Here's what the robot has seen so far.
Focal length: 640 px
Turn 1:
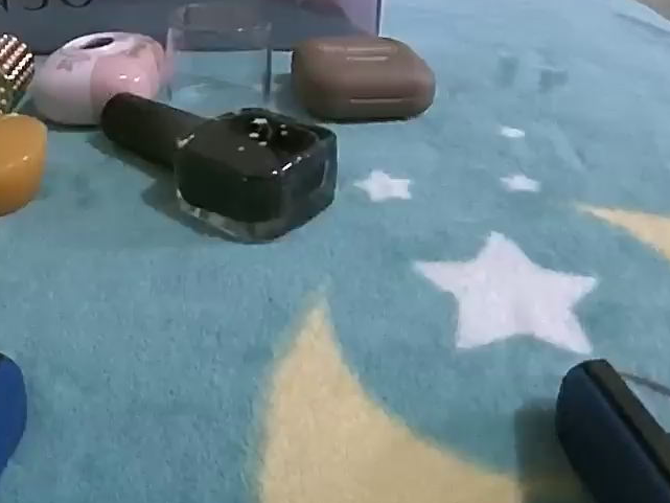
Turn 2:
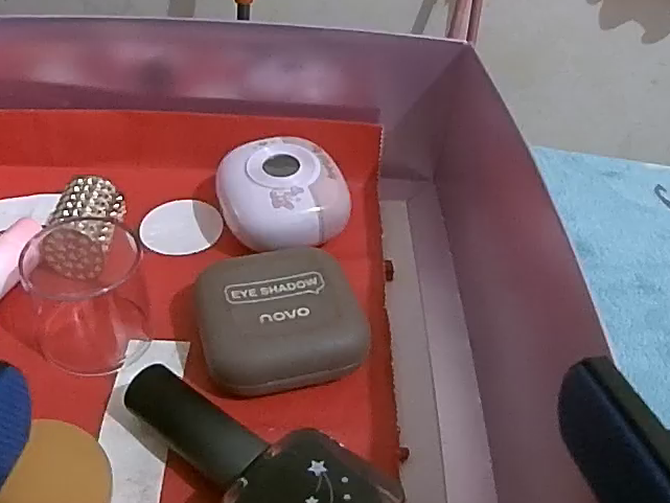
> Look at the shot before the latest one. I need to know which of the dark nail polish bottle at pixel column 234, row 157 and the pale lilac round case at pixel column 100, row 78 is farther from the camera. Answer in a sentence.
For the dark nail polish bottle at pixel column 234, row 157 versus the pale lilac round case at pixel column 100, row 78, the deeper object is the pale lilac round case.
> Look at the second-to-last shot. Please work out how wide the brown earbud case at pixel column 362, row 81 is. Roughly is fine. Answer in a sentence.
The physical width of the brown earbud case at pixel column 362, row 81 comes out to 2 inches.
